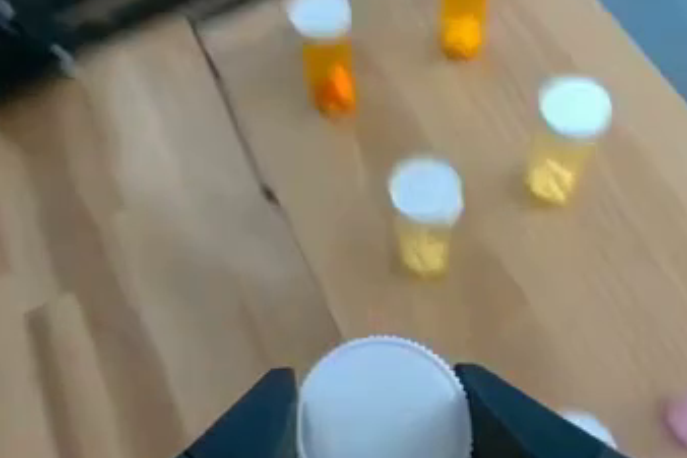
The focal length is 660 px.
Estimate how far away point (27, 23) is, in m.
0.547
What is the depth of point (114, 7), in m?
0.576
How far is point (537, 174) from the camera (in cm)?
29.6
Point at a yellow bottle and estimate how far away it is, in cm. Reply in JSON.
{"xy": [572, 98], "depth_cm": 25.1}
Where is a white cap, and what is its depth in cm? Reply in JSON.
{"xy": [381, 395], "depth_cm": 9.5}
